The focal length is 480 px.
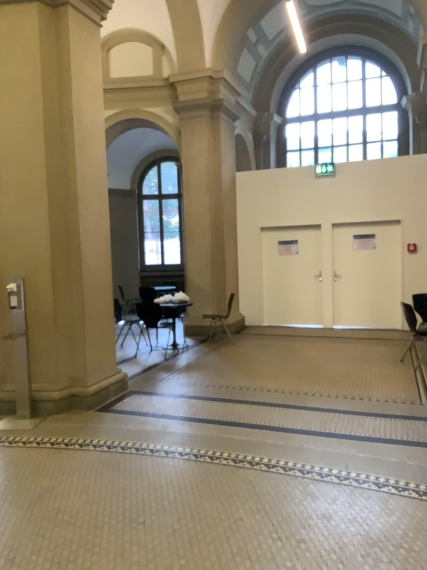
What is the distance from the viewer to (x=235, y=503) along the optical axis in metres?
2.89

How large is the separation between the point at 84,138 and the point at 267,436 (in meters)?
3.37

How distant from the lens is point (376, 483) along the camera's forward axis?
3.08 meters

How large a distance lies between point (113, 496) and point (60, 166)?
3.13 meters

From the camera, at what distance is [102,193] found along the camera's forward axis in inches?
195

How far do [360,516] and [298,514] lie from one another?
0.35 m

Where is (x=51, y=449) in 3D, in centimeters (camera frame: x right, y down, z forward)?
(-128, 131, 376)

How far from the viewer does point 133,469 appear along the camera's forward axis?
338 centimetres

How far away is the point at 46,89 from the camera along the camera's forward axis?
15.2ft

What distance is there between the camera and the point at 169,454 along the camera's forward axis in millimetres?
3631

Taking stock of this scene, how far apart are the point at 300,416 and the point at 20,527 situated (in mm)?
2515

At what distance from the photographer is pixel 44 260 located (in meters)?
4.62

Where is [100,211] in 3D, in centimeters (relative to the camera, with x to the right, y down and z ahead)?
(-118, -74, 495)

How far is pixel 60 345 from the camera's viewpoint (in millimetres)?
4746

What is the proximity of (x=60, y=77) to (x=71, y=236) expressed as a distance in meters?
1.54

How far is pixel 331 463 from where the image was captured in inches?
134

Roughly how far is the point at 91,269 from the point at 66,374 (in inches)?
42.5

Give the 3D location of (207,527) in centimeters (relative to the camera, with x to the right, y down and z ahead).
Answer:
(-4, 135, 265)
